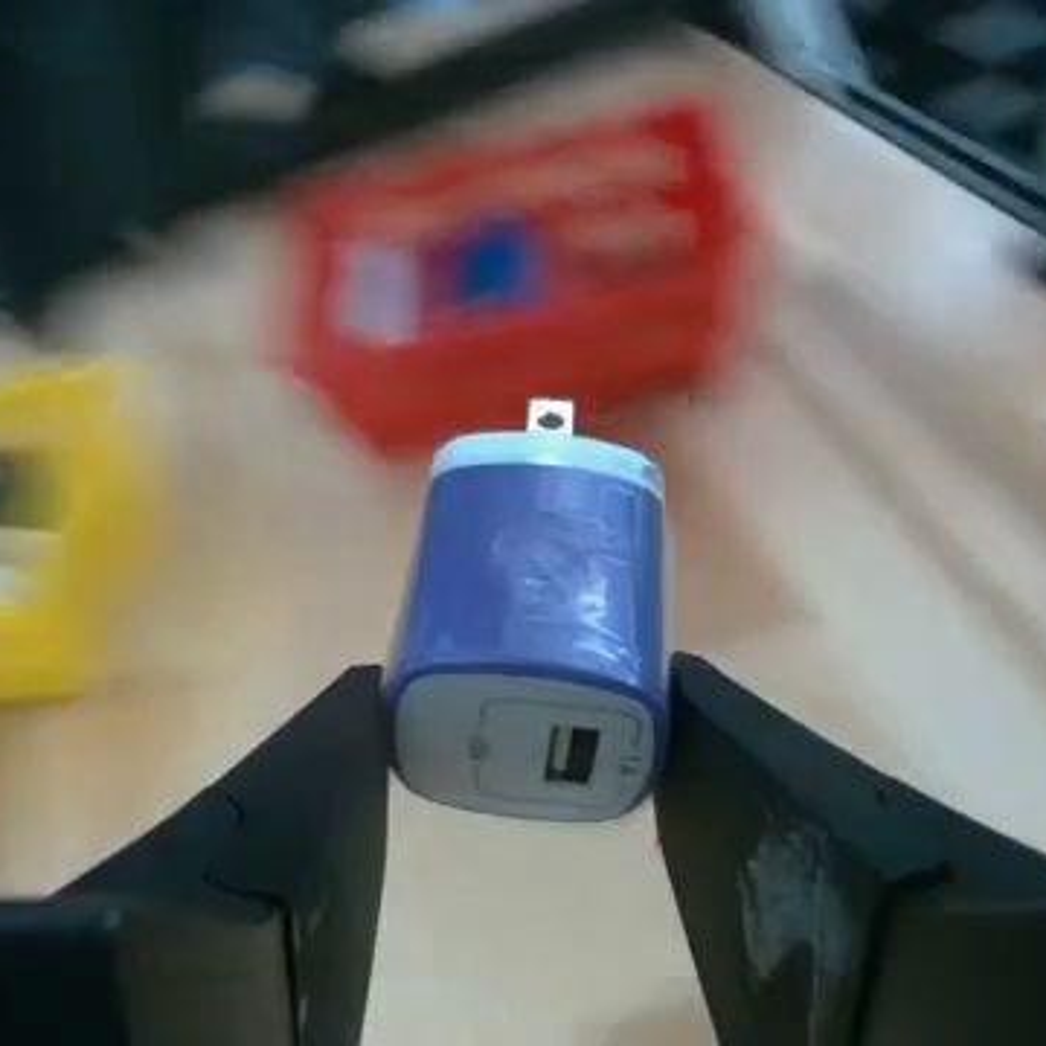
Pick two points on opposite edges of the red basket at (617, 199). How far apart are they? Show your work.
Real span: about 15.1 cm
Edge pixels: (297, 329), (760, 231)
Span in pixels = sqrt((760 - 297)^2 + (329 - 231)^2) = 473 px
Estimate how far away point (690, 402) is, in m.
0.306
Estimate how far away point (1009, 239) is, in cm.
31.3
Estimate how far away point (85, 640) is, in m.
0.310
